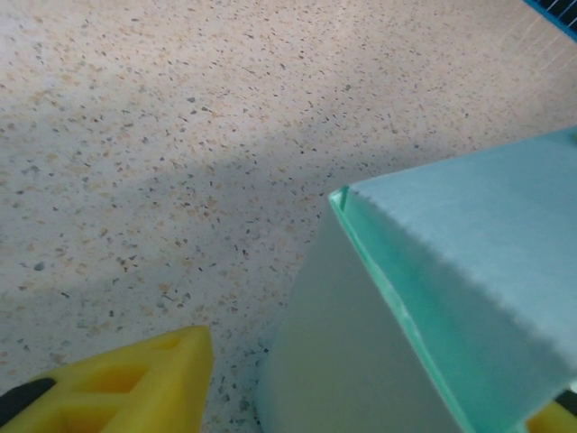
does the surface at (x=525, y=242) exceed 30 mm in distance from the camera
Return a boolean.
true

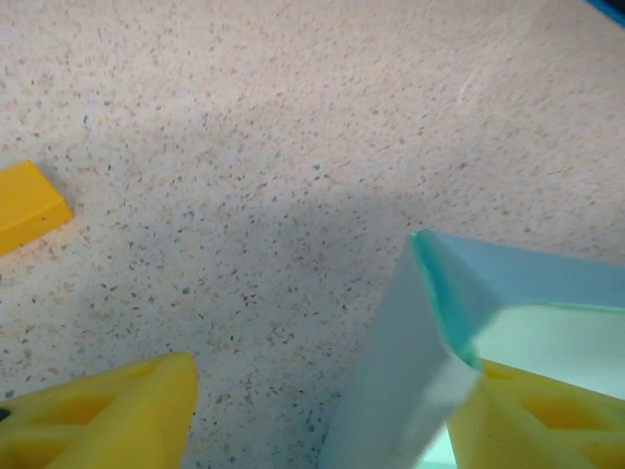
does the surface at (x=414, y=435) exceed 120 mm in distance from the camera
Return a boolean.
false

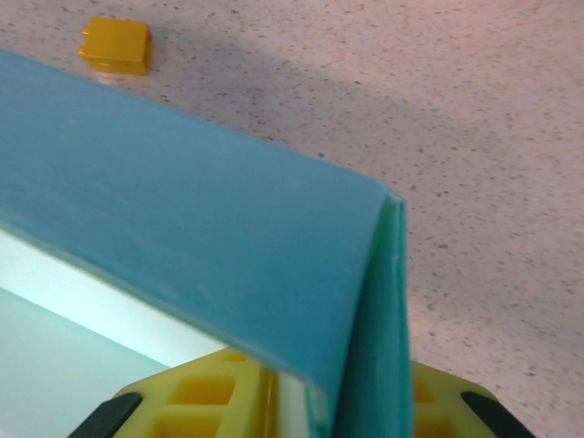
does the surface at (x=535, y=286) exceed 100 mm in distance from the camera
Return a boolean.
true

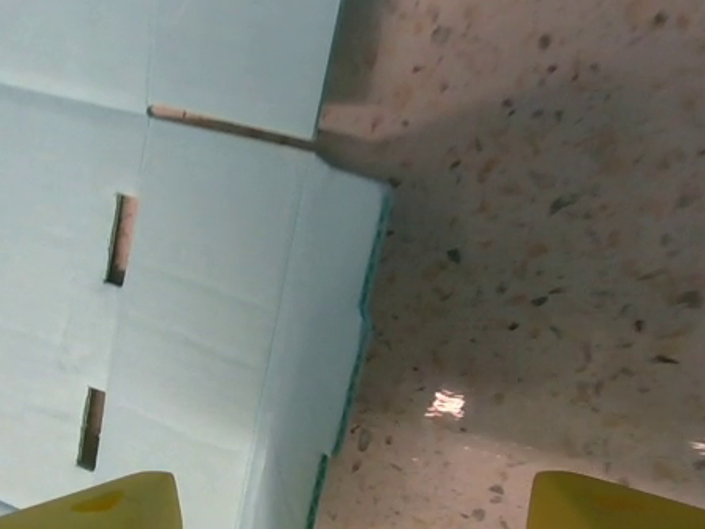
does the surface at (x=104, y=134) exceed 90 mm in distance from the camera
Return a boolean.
true

